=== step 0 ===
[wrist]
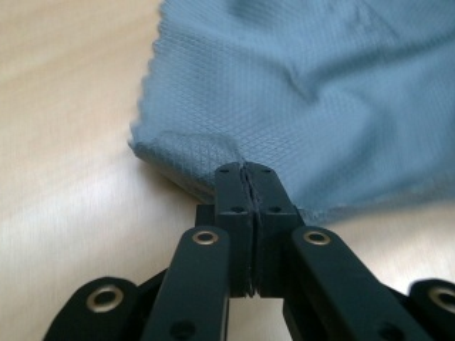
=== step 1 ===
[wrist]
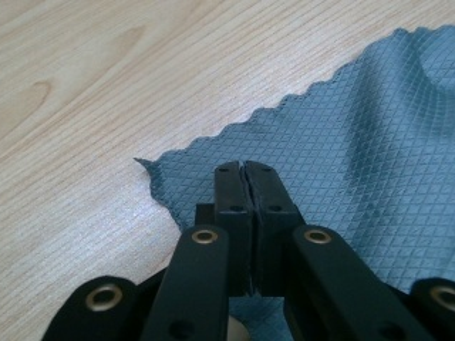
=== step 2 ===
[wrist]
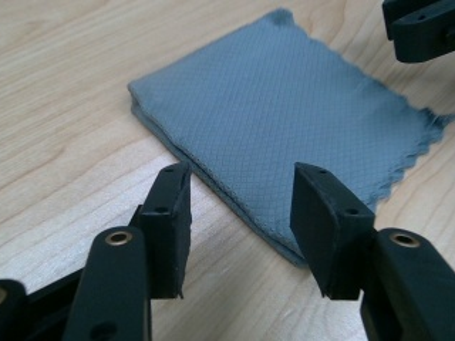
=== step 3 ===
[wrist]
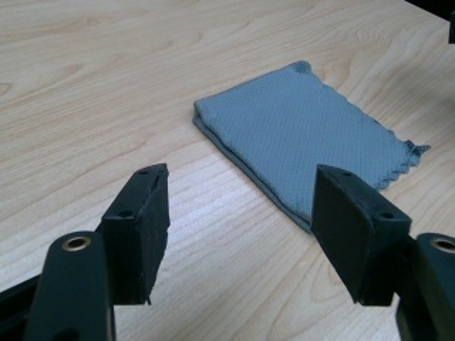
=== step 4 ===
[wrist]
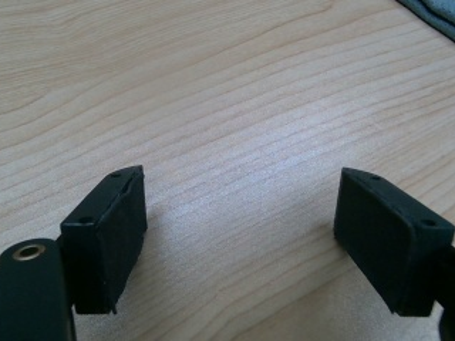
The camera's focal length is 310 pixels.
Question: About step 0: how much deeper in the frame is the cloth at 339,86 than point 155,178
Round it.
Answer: 0.03 meters

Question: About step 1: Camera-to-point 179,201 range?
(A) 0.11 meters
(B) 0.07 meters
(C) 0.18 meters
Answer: (A) 0.11 meters

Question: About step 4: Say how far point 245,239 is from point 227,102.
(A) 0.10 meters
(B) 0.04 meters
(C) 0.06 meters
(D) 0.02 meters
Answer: (C) 0.06 meters

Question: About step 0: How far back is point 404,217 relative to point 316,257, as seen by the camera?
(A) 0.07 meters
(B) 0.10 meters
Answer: (A) 0.07 meters

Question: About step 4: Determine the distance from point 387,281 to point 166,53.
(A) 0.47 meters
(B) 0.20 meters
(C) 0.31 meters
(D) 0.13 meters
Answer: (D) 0.13 meters

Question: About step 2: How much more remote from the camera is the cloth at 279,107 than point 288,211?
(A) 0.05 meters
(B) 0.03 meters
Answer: (B) 0.03 meters

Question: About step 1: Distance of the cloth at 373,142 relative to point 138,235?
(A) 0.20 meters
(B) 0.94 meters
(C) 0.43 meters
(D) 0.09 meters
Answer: (D) 0.09 meters

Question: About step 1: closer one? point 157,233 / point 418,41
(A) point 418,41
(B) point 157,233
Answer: (B) point 157,233

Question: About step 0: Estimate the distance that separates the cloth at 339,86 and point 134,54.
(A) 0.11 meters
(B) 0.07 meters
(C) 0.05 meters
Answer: (A) 0.11 meters

